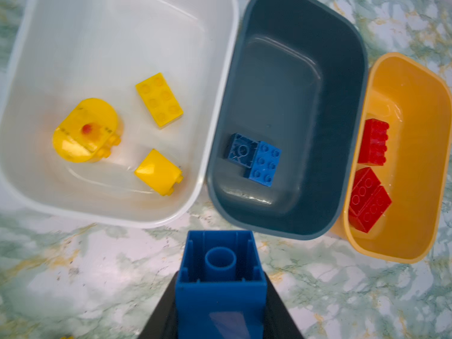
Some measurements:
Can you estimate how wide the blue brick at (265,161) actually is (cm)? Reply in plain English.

3.2 cm or so.

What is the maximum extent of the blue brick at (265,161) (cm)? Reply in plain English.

Roughly 4.7 cm at its longest.

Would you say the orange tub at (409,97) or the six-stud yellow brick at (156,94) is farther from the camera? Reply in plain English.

the orange tub

